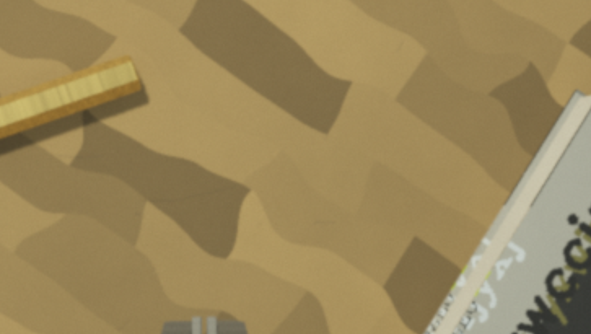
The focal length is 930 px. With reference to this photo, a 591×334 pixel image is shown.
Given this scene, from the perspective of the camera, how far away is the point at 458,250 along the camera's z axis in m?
0.26

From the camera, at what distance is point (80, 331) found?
24.1 centimetres

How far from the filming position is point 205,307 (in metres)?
0.25

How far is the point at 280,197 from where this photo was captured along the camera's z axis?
25.4cm

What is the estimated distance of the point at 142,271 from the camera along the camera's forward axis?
245mm

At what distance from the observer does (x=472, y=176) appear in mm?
266

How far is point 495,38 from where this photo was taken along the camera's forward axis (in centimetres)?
26.8

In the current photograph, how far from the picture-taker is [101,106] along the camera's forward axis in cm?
24.4

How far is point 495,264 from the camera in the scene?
0.25 m
